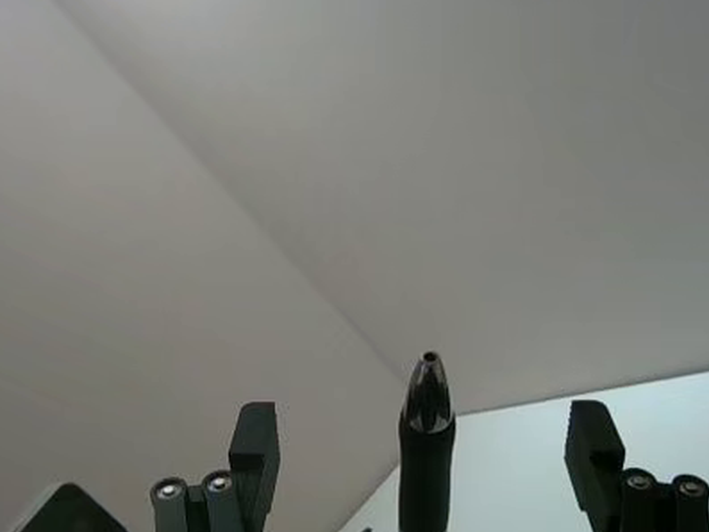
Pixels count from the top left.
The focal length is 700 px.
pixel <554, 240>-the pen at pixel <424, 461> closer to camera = pen at pixel <424, 461>
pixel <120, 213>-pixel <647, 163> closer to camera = pixel <647, 163>
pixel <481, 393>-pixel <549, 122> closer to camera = pixel <549, 122>
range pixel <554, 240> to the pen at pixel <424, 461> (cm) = 47
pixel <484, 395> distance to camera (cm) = 87
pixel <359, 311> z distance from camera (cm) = 98
